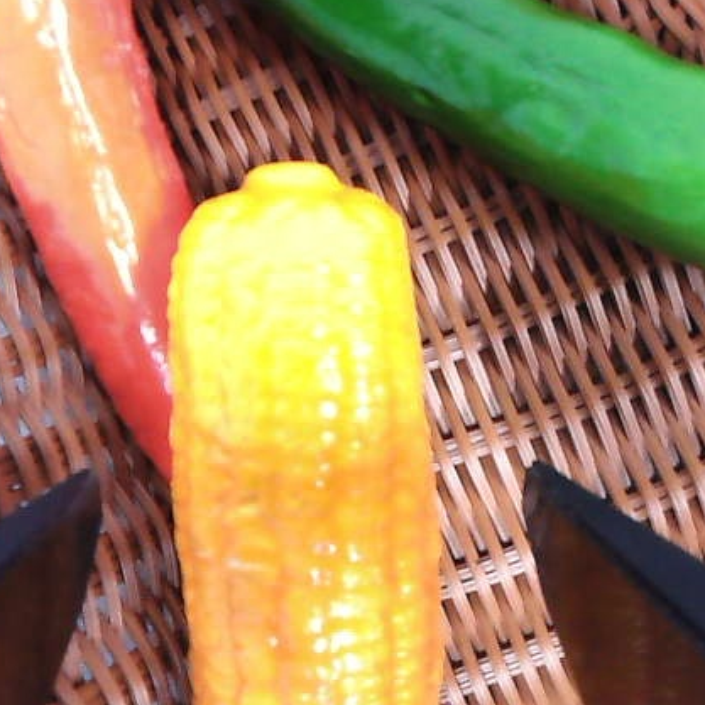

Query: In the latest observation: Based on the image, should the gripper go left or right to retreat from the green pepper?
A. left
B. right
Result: A.
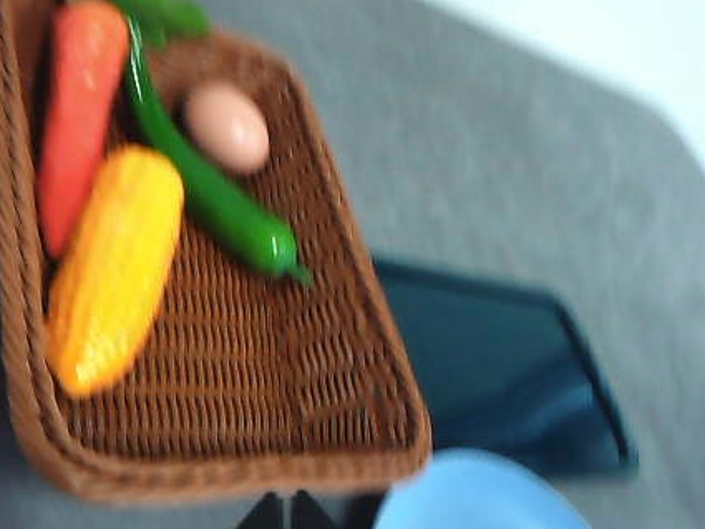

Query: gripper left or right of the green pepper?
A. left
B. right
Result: B.
